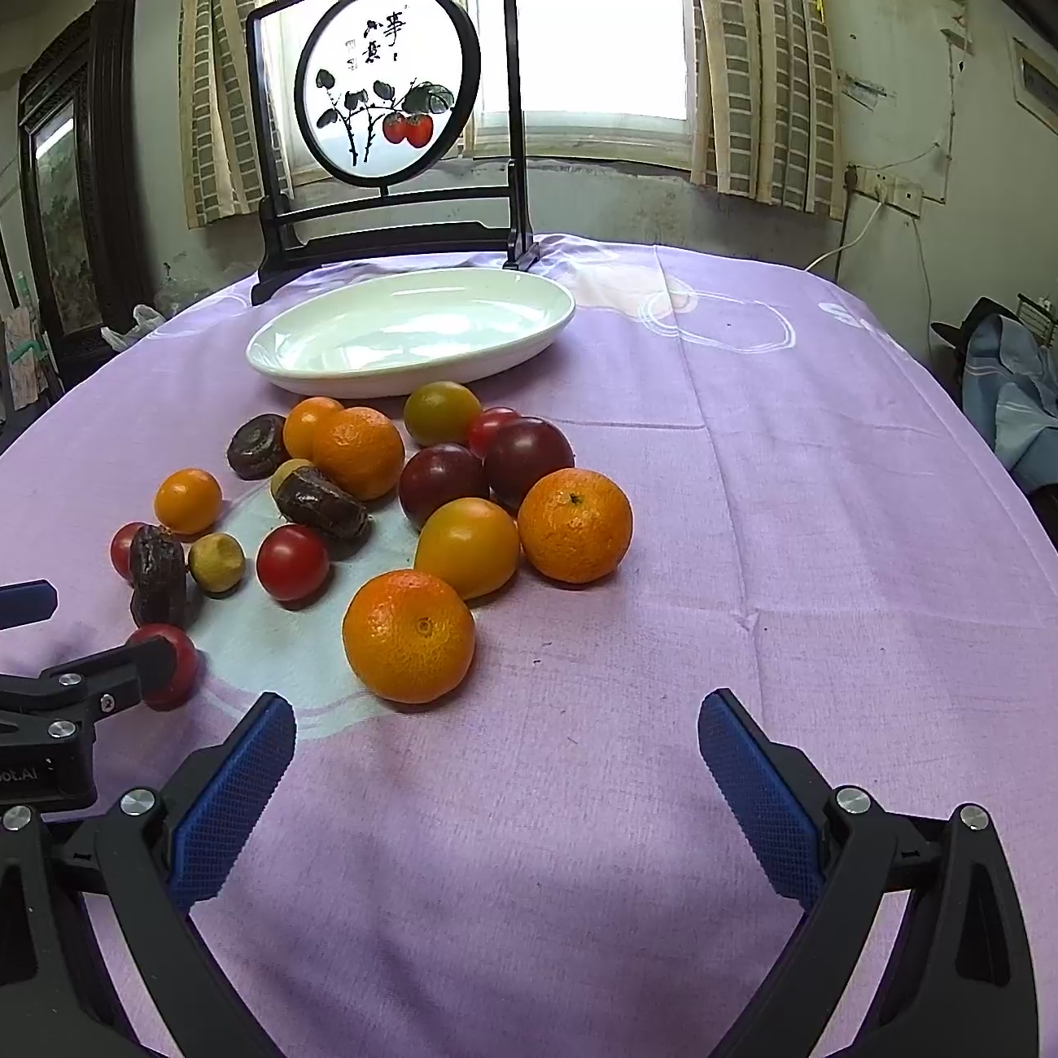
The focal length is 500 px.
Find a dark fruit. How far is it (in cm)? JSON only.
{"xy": [439, 475], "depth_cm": 20.1}
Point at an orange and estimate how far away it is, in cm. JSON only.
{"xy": [408, 630], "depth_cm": 14.9}
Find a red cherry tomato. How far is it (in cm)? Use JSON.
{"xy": [290, 556], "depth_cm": 18.3}
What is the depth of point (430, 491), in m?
0.20
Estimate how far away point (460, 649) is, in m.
0.15
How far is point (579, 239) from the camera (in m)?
0.60
